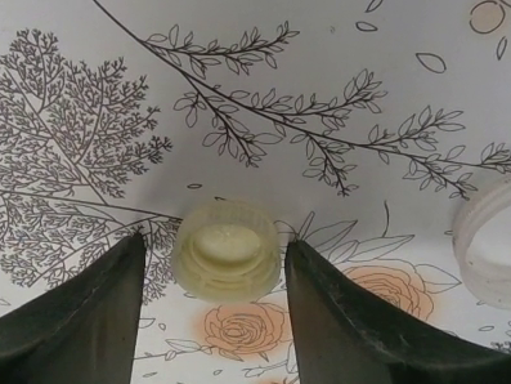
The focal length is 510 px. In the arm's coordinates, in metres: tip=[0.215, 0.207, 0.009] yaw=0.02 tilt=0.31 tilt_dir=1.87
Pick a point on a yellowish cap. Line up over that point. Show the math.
Yellowish cap: at (225, 246)
Going straight down, the gripper lands at: (214, 248)
Gap right in the picture ≈ 0.004 m
Gap up in the picture ≈ 0.005 m
Picture right, in the arm's axes = (cos(yaw), sin(yaw)) = (cos(0.02), sin(0.02)) = (1.000, 0.020)
Picture up, in the arm's axes = (-sin(yaw), cos(yaw)) = (-0.020, 1.000)
Move = gap right × picture right + gap up × picture up = 0.004 × (1.000, 0.020) + 0.005 × (-0.020, 1.000) = (0.004, 0.005) m
Goal = tip + move = (0.215, 0.207) + (0.004, 0.005) = (0.219, 0.212) m
Distance to move = √(0.004² + 0.005²) = 0.006 m
Lined up to begin with (within 0.02 m)? 0.006 < 0.02, so yes
